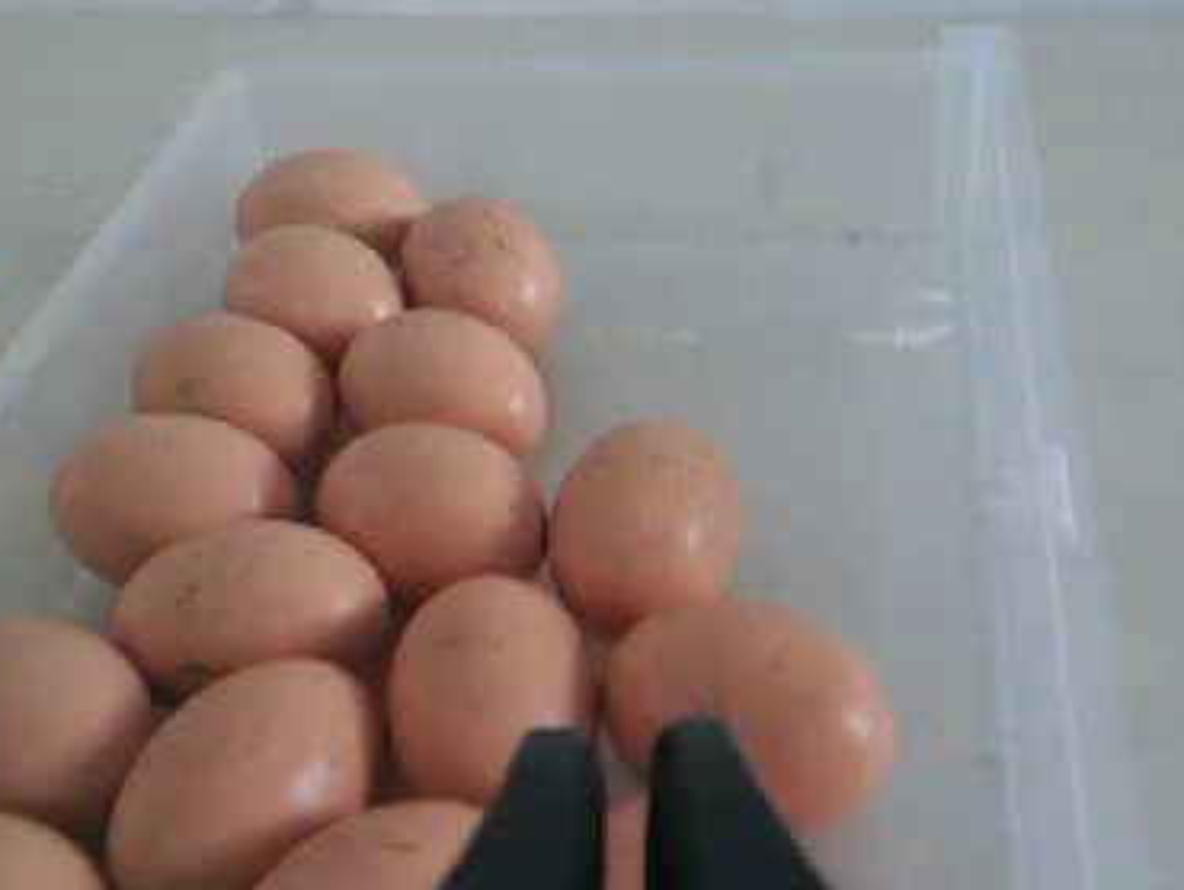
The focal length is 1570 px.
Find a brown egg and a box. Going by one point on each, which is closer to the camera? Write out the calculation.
Brown egg: pixel (648, 513), depth ≈ 33.9 cm
Box: pixel (798, 238), depth ≈ 51.8 cm
Depths: 33.9 < 51.8
Closer: brown egg
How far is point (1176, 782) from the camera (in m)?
0.329
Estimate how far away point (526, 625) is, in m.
0.318
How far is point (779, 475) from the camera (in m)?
0.420
